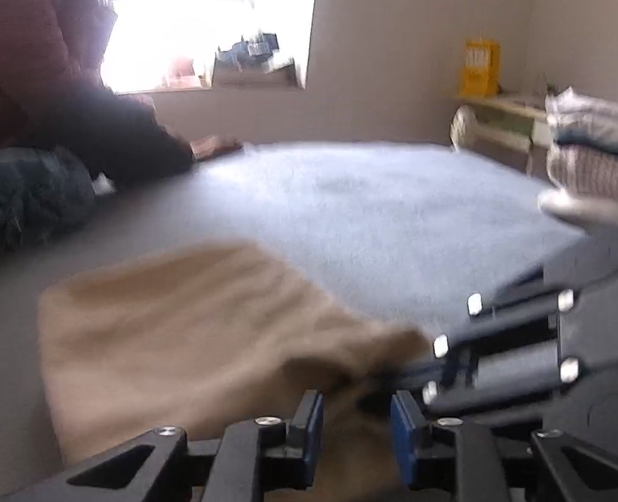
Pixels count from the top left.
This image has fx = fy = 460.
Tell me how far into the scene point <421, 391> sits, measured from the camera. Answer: 0.6 ft.
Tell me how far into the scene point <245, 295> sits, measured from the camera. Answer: 1.1 ft.
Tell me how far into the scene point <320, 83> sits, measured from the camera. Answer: 6.1 ft.
